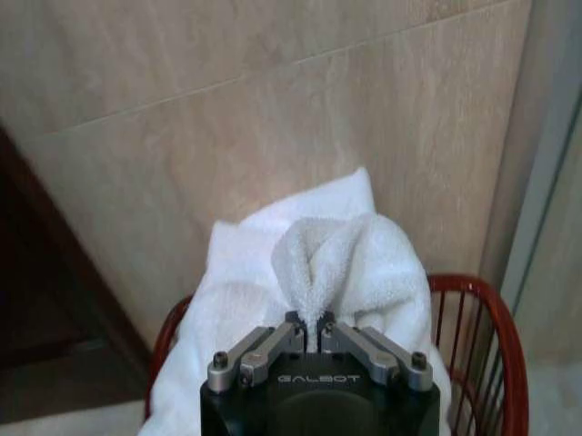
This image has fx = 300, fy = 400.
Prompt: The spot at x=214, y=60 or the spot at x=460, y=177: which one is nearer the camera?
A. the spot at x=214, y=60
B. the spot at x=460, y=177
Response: A.

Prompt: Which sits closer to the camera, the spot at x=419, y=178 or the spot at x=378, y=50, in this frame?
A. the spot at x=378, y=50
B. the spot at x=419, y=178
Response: A.

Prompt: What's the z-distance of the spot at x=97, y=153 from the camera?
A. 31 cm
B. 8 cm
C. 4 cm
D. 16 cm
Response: A.

